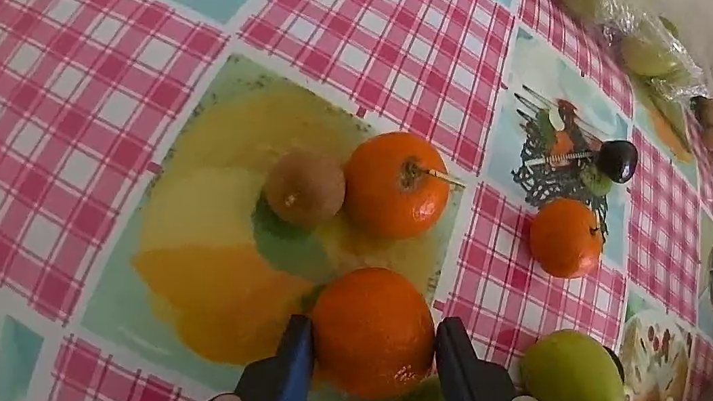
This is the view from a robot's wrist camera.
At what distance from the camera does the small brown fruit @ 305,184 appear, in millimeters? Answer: The distance between the lens and the small brown fruit @ 305,184 is 128 mm.
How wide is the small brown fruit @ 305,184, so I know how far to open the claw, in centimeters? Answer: To fit around the small brown fruit @ 305,184, the fingers should spread 2.6 cm.
